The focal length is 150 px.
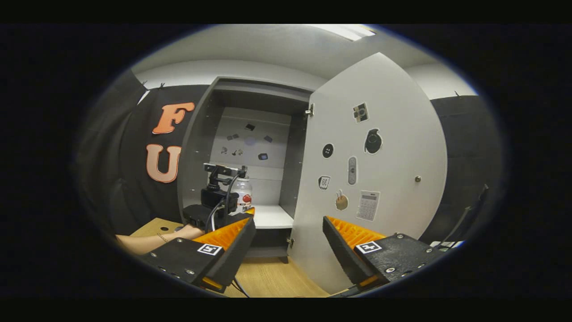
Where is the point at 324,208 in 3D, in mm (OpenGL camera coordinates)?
(90, -120, -319)

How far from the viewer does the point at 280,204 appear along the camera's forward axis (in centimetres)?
74.2

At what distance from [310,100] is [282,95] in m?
0.129

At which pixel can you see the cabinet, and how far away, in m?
(201,147), 0.498 m

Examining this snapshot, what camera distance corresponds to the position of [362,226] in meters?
0.196

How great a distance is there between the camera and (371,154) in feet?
0.698

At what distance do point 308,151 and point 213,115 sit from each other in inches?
18.39

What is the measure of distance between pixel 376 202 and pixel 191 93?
4.221ft

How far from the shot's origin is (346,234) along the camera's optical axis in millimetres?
98

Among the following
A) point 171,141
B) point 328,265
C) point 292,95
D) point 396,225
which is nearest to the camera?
point 396,225

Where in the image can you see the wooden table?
(273, 277)

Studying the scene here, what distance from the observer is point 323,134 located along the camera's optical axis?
378mm

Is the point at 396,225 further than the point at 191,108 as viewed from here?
No

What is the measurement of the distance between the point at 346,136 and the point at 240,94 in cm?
49.3

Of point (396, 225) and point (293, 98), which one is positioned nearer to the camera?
point (396, 225)

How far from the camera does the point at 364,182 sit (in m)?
0.216

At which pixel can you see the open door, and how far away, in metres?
[380,170], 0.191 metres

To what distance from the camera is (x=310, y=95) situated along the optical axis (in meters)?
0.560

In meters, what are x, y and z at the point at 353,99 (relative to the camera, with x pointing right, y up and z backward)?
(0.150, 0.167, -0.263)

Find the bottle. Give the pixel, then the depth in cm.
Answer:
(245, 194), 45.0 cm

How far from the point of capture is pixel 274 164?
0.782 metres

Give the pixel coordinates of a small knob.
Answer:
[417, 179]
